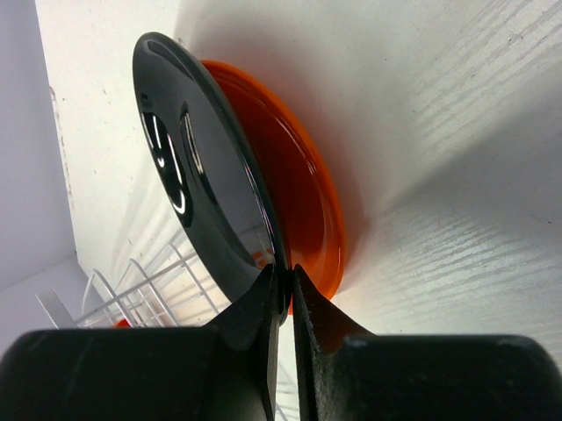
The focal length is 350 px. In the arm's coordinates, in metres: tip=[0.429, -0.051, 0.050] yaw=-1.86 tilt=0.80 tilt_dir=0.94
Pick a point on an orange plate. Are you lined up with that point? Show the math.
Orange plate: at (301, 188)
Spot straight below the gripper: (312, 237)
Gap right in the image ≈ -0.010 m
Gap up in the image ≈ 0.022 m
Image right, in the arm's axes = (cos(yaw), sin(yaw)) = (cos(-1.86), sin(-1.86)) = (-0.285, -0.958)
Image up, in the arm's axes = (-sin(yaw), cos(yaw)) = (0.958, -0.285)
Move = gap right × image right + gap up × image up = -0.010 × (-0.285, -0.958) + 0.022 × (0.958, -0.285) = (0.024, 0.003) m
Goal = tip + move = (0.429, -0.051) + (0.024, 0.003) = (0.453, -0.048) m
Length of the move = √(0.024² + 0.003²) = 0.024 m
Lined up (within 0.02 m)? 0.024 ≥ 0.02, so no
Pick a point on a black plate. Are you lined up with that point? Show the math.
Black plate: at (205, 162)
Spot straight below the gripper: (312, 237)
Gap right in the image ≈ -0.055 m
Gap up in the image ≈ 0.026 m
Image right, in the arm's axes = (cos(yaw), sin(yaw)) = (cos(-1.86), sin(-1.86)) = (-0.285, -0.958)
Image up, in the arm's axes = (-sin(yaw), cos(yaw)) = (0.958, -0.285)
Move = gap right × image right + gap up × image up = -0.055 × (-0.285, -0.958) + 0.026 × (0.958, -0.285) = (0.041, 0.045) m
Goal = tip + move = (0.429, -0.051) + (0.041, 0.045) = (0.470, -0.006) m
Length of the move = √(0.041² + 0.045²) = 0.061 m
Lined up (within 0.02 m)? 0.061 ≥ 0.02, so no
